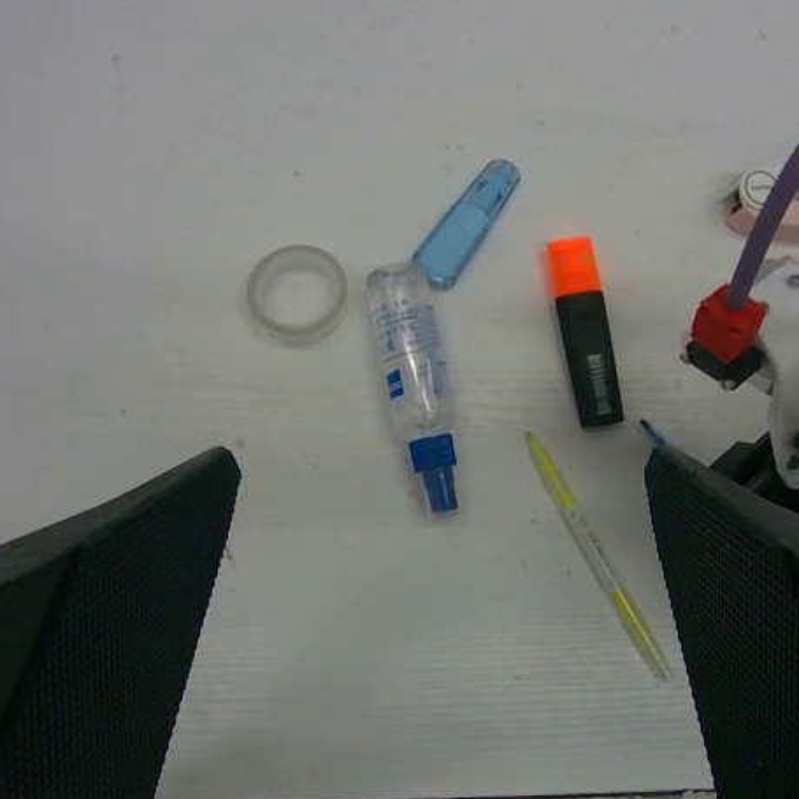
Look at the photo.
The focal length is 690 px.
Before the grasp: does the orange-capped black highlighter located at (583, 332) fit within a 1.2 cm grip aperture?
No.
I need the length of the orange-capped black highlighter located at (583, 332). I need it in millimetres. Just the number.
104
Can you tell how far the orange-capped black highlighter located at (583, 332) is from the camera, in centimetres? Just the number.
37.0
